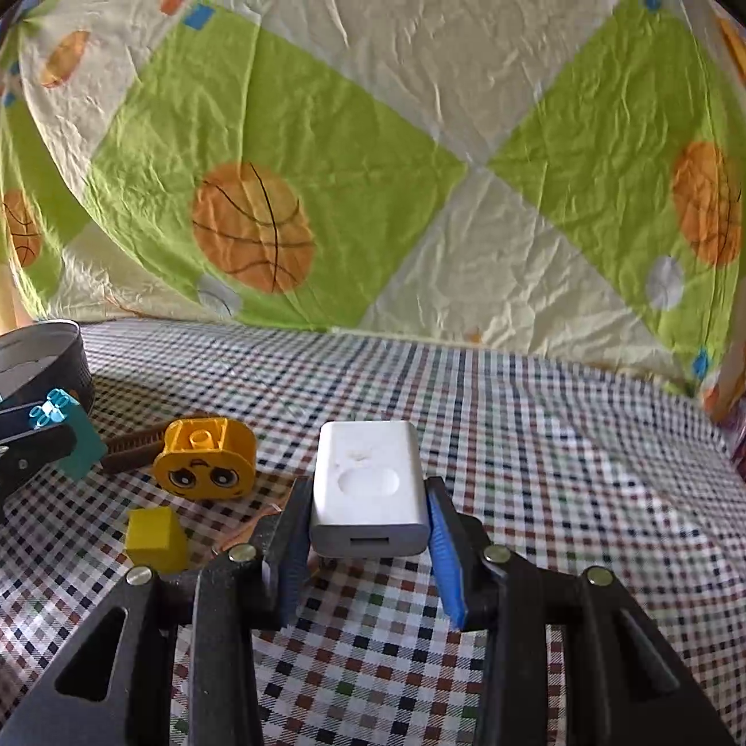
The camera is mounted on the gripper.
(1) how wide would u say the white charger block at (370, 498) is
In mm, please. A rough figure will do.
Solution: 34
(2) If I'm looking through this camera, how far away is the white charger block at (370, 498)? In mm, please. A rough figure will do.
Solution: 104
